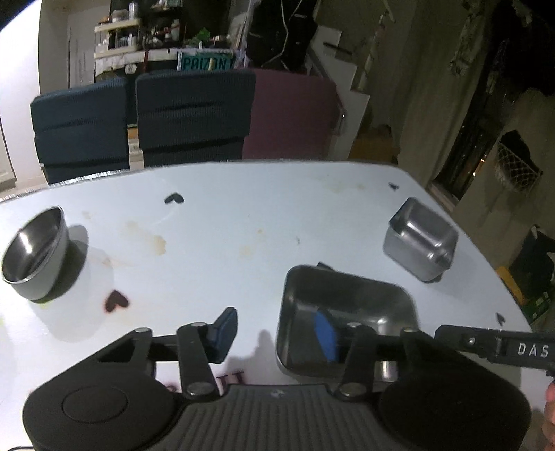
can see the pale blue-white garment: nope
camera depth of the spot at (x=195, y=147) (mm): 802
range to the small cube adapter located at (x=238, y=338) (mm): small cube adapter not found
the white table located at (x=243, y=226) depth (from camera) (mm): 332
purple panel pixel: (x=295, y=115)
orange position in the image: no orange in view
